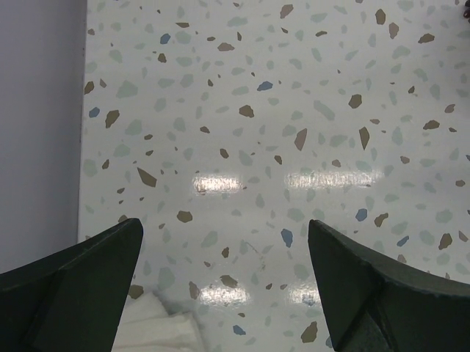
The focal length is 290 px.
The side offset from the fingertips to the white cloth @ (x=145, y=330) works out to 9.3cm to the left.
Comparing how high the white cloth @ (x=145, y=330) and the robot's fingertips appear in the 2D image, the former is lower.
